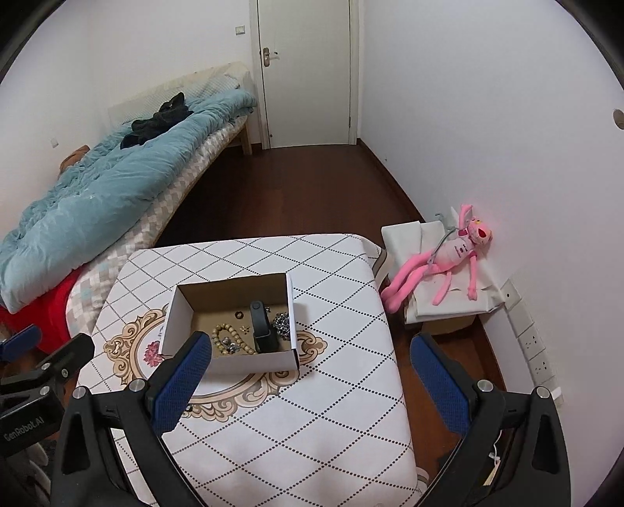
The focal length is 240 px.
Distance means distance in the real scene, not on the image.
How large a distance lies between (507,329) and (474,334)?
0.595 ft

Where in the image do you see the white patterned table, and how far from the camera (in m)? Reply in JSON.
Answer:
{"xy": [312, 429], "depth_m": 0.240}

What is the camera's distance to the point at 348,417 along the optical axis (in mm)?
249

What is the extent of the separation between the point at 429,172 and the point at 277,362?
1.066 meters

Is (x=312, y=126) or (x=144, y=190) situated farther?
(x=312, y=126)

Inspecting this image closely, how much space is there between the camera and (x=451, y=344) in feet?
2.348

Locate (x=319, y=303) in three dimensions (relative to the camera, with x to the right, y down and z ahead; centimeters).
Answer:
(1.4, 6.0, 37.2)

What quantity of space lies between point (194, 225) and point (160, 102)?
1.365 metres

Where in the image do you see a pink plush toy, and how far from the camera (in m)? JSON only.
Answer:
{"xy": [449, 257], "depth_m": 0.691}

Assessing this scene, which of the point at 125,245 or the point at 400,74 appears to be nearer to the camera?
the point at 125,245

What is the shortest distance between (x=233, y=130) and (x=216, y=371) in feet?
4.904

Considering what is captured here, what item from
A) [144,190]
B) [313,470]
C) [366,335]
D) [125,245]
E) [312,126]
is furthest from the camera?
[312,126]

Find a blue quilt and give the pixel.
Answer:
(98, 195)

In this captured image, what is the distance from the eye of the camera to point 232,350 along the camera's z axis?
0.312 metres

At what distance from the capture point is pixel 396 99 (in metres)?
1.113

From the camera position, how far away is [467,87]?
52.8 centimetres

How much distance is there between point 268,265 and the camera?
0.432 metres

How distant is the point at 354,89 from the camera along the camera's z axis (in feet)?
5.541

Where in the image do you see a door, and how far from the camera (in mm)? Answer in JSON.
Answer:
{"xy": [308, 70], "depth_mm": 1552}

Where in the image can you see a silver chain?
(282, 323)

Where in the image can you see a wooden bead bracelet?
[224, 341]

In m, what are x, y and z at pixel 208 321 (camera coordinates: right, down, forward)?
(-0.161, 0.089, 0.347)

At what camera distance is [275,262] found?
0.437 m
